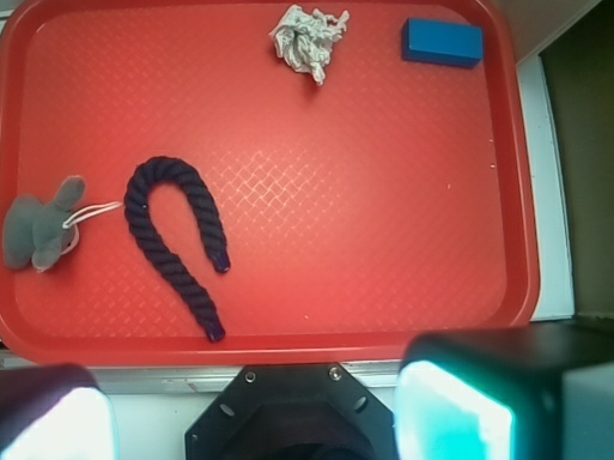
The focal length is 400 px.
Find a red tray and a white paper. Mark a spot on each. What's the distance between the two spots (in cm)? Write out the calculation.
Red tray: pixel (505, 198), depth ≈ 29.7 cm
White paper: pixel (307, 37), depth ≈ 28.6 cm
Offset in the image plane ≈ 19.4 cm
Depth offset = 29.7 - 28.6 = 1.1 cm
Total distance = sqrt(offset in the image plane^2 + depth offset^2) = sqrt(19.4^2 + 1.1^2) = 19.4 cm
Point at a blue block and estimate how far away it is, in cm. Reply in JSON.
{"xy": [442, 42], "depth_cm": 29.8}
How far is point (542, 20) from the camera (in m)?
0.263
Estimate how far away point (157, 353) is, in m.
0.281
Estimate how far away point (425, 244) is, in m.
0.297
